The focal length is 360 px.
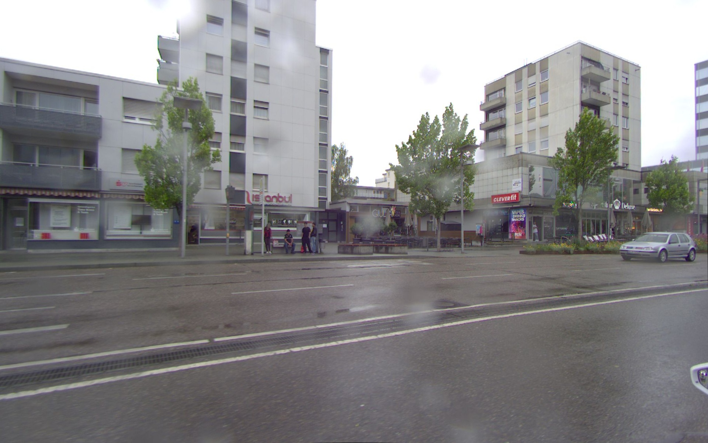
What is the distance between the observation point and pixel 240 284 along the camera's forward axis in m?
8.77

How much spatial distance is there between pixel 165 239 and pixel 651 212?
171ft

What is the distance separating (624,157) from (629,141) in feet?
8.20

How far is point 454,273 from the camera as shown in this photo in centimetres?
1094

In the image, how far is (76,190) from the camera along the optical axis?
1914cm

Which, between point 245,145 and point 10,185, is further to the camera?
point 245,145

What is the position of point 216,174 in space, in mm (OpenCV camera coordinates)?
(-10455, -3582, 27132)

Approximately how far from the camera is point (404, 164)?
23108 mm

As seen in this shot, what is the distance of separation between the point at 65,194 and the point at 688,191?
52.4 meters

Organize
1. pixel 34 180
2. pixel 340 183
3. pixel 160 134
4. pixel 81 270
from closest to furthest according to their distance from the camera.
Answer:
pixel 81 270 < pixel 160 134 < pixel 34 180 < pixel 340 183

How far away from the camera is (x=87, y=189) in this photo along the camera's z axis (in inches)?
761

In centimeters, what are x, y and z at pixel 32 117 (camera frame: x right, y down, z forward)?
(-1608, -506, 1800)

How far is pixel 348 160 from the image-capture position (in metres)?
78.6

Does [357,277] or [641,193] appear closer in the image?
[357,277]

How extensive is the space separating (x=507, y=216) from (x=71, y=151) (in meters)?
34.6

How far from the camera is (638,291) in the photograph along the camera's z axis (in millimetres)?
8225

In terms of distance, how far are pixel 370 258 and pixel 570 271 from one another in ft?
26.0

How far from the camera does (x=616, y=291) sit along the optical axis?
817 cm

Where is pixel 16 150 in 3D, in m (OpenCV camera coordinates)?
(-18.64, -3.85, 19.88)

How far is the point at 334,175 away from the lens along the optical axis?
77.5 m

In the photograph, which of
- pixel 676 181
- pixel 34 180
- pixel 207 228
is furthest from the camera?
pixel 676 181

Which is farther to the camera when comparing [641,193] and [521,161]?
[641,193]

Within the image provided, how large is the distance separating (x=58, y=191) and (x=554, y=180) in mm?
34636
